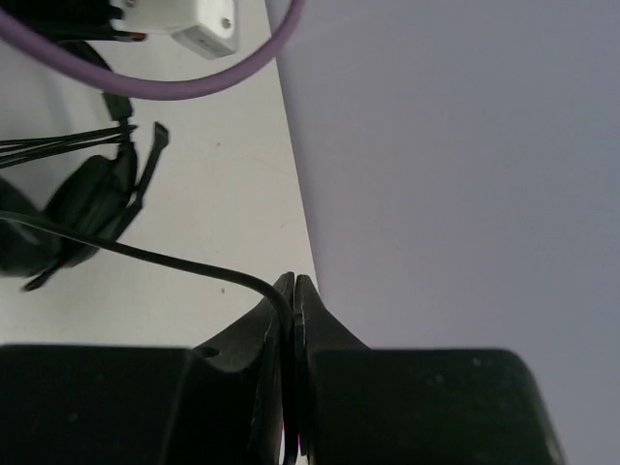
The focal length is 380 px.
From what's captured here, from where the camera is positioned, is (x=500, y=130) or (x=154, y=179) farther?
(x=500, y=130)

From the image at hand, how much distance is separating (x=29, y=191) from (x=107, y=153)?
0.257ft

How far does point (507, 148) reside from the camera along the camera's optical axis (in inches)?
19.55

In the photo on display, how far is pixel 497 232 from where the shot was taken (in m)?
0.528

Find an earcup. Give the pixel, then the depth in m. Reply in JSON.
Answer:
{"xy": [91, 198], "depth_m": 0.298}

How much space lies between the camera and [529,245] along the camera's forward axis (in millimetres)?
508

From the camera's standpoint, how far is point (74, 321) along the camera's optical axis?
1.240 feet

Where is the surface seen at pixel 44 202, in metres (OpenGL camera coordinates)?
(-0.257, 0.034, -0.362)

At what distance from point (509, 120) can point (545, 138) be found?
4.9 cm

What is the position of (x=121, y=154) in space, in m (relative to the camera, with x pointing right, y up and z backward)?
(-0.162, 0.072, -0.324)

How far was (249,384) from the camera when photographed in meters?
0.046

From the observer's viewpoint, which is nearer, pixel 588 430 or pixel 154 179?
pixel 154 179

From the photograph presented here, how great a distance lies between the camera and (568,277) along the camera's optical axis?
1.612 feet

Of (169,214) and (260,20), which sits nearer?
(169,214)

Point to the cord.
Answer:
(176, 262)

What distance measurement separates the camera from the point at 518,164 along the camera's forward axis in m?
0.493

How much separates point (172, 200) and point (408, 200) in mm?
344

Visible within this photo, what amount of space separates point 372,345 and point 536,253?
1.035ft

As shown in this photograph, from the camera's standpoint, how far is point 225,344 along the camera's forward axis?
0.259ft
